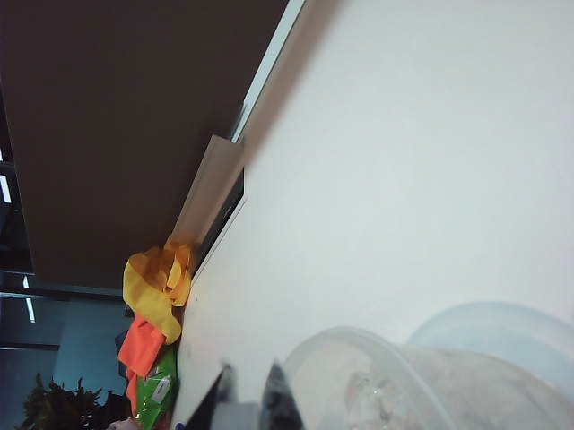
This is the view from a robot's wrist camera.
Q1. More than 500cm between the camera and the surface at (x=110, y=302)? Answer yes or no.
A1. no

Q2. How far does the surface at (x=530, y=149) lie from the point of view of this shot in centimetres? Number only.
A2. 18.0

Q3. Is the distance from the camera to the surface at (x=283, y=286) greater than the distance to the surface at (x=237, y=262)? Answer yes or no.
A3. no

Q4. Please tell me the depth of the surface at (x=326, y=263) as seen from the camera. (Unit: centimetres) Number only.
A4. 33.1

